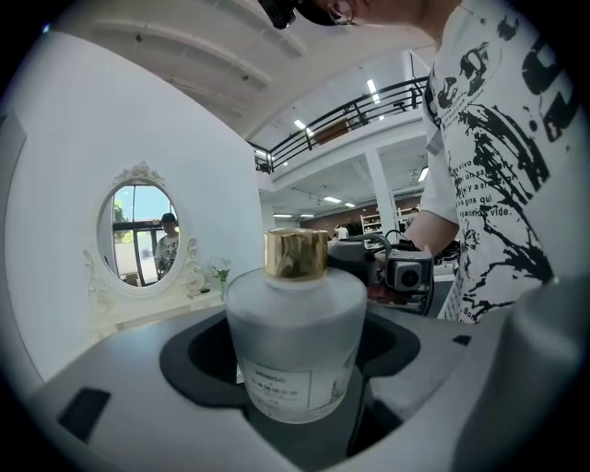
1. how far past the small bottle seen at column 295, row 343 is the spot at column 214, row 251, depth-wise
[A] 0.73 metres [B] 0.42 metres
[A]
2. Does the spot at column 319, row 327 fall at a range of less than 0.04 metres from the camera?
[A] Yes [B] No
[B]
3. camera to the spot at column 385, row 228 longer than camera to the spot at column 331, row 349?
[A] No [B] Yes
[B]
4. Need the farther of the spot at column 280, row 222 and the spot at column 318, row 169 from the camera.
[A] the spot at column 318, row 169 [B] the spot at column 280, row 222
[B]
5. the spot at column 355, row 215 further than 3.8 metres from cam
[A] No [B] Yes
[B]
